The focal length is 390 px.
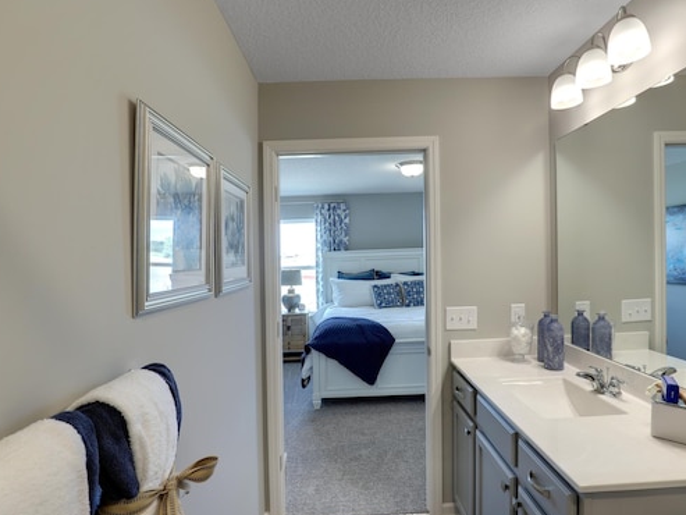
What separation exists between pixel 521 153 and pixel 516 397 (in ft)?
4.36

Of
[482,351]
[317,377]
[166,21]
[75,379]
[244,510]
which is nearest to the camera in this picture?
[75,379]

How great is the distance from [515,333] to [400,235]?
433 cm

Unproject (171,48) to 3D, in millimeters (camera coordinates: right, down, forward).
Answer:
(-490, -602, 1148)

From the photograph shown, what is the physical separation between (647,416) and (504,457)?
52 centimetres

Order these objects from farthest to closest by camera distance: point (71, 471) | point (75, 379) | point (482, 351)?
point (482, 351), point (75, 379), point (71, 471)

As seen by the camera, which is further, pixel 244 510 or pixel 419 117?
pixel 419 117

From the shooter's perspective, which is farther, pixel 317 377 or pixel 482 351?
pixel 317 377

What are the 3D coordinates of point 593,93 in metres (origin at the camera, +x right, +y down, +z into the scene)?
(1.19, -0.78, 1.81)

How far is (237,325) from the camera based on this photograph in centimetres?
173

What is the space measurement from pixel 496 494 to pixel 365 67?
82.6 inches

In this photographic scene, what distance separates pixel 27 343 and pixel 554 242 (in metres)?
2.25

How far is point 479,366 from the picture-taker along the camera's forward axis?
1.99 meters

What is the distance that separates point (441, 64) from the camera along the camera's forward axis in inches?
79.4

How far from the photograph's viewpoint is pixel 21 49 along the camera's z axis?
2.04ft

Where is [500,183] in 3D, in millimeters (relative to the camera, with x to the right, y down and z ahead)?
(887, -417, 2152)

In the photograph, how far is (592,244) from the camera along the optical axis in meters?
1.85

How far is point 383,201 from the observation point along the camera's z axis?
6325 mm

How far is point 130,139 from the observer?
0.92m

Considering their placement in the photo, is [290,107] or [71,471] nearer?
[71,471]

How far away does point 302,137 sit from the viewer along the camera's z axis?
86.1 inches

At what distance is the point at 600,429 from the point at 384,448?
2014mm

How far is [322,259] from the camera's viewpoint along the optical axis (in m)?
6.12
